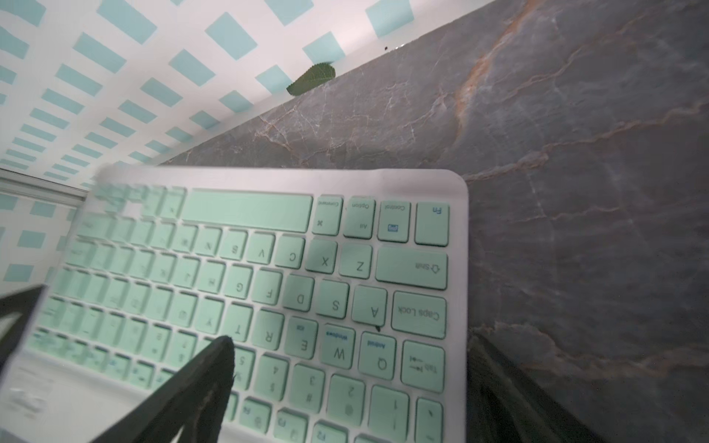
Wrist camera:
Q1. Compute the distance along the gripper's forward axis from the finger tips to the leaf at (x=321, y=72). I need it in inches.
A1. 7.2 in.

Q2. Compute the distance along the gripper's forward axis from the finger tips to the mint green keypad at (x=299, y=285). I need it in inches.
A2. 1.2 in.

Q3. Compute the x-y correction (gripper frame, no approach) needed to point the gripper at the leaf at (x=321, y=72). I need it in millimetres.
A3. Left: 26 mm / up: 95 mm.

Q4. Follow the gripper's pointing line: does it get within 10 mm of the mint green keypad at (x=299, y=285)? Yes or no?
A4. No.

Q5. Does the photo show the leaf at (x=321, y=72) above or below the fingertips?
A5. Above.

